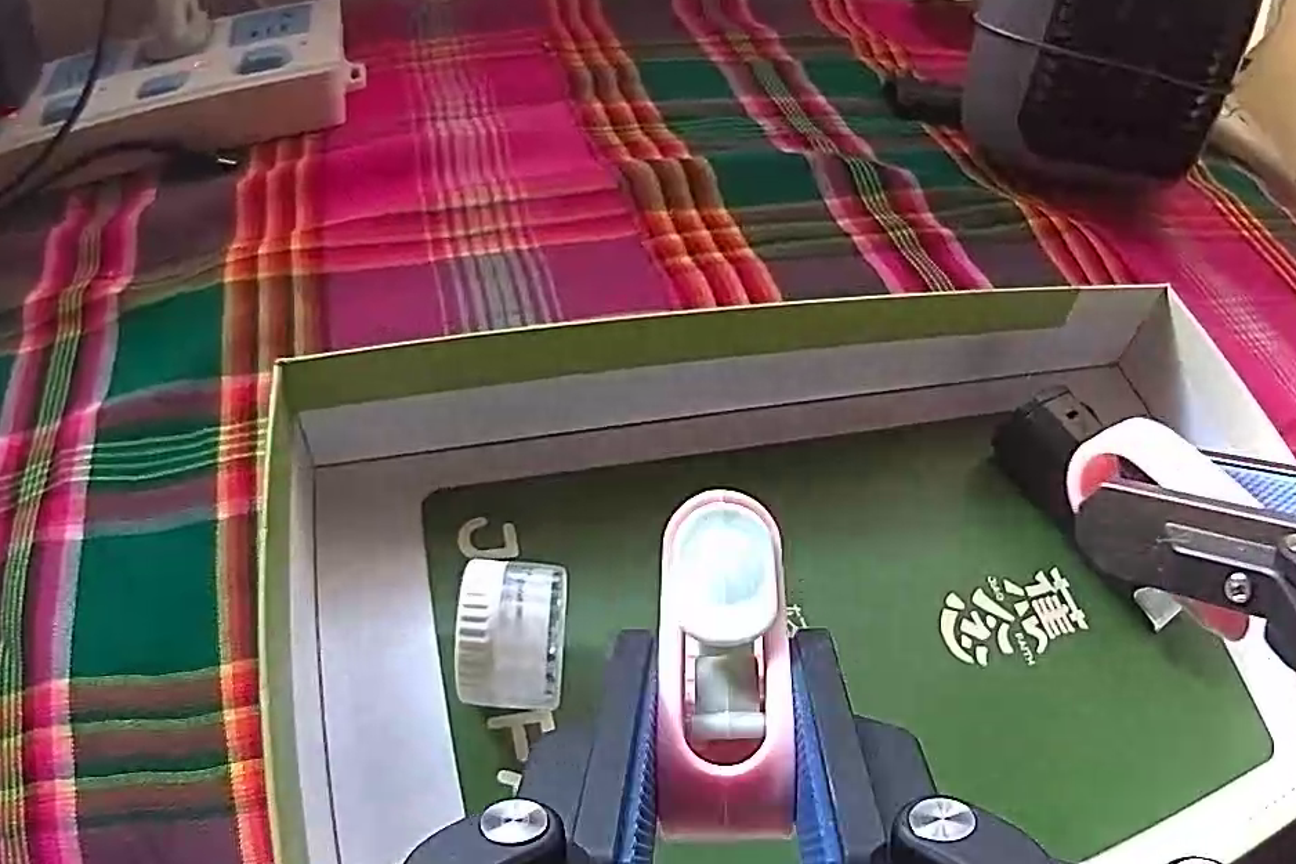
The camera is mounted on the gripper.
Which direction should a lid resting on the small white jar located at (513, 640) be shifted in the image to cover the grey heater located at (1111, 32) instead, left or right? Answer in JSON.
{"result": "right"}
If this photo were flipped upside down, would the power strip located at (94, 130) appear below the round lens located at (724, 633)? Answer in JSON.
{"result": "yes"}
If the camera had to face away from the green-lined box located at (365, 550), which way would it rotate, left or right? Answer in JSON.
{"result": "right"}
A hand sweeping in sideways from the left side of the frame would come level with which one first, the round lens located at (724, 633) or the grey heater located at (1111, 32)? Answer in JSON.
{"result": "the round lens"}
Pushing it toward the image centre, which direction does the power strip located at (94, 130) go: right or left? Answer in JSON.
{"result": "right"}
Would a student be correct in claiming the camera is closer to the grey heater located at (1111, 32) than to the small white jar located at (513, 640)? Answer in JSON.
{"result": "no"}
